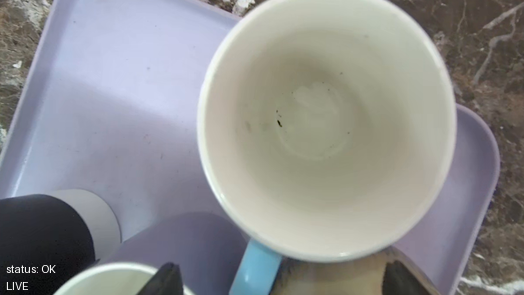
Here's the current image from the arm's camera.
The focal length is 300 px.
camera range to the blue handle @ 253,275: 4 in
